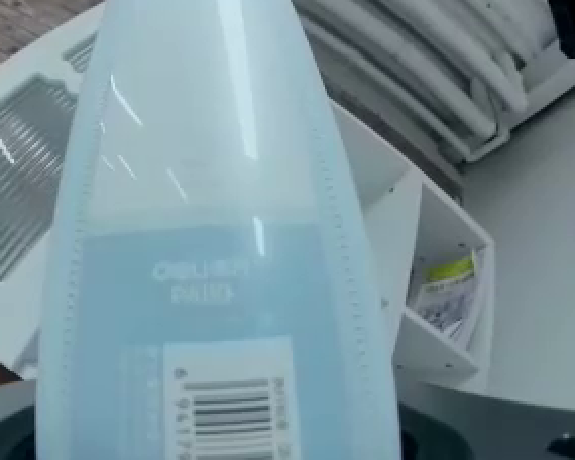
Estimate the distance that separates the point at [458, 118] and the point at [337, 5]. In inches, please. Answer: 23.9
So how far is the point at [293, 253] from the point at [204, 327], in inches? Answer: 1.2
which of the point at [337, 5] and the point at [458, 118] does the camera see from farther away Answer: point at [458, 118]
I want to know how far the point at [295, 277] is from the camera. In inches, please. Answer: 3.1
